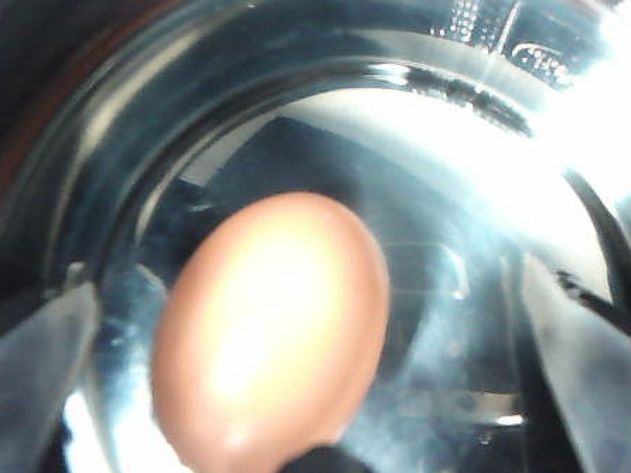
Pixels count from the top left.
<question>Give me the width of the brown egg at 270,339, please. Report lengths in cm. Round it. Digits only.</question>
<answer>4</answer>
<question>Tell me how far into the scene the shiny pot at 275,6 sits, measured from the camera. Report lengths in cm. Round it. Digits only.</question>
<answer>14</answer>
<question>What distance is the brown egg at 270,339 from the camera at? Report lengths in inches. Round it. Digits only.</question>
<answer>4</answer>
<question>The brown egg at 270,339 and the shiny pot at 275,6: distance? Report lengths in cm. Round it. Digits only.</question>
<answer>7</answer>
